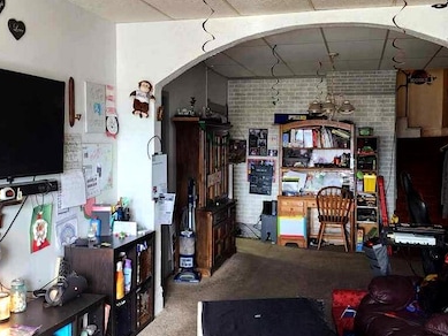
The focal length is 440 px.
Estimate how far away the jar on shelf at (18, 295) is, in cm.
258.4
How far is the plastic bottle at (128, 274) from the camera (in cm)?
329.5
